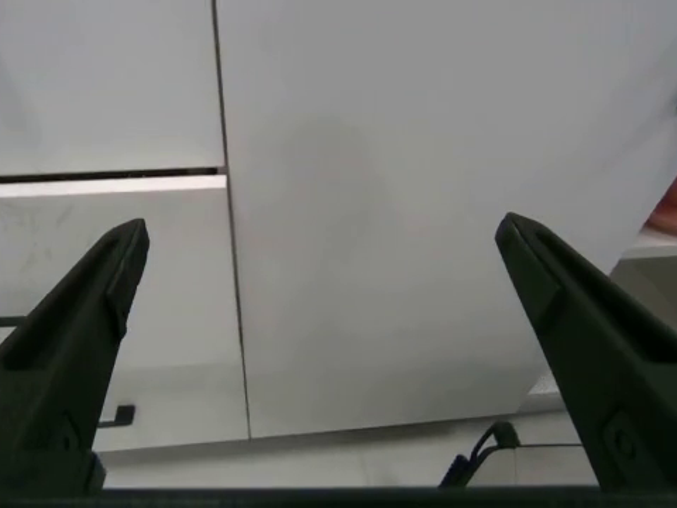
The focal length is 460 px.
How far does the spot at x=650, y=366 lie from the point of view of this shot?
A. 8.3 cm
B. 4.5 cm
A.

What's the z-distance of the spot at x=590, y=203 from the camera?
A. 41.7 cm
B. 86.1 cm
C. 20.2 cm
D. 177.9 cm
A.

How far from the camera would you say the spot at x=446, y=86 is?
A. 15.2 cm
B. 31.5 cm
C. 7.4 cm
B.

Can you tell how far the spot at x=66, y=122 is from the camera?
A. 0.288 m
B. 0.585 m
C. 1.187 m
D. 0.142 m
A.

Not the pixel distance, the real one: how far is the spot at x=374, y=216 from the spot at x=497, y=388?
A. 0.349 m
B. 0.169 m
A.

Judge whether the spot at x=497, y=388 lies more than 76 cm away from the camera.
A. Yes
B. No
B.

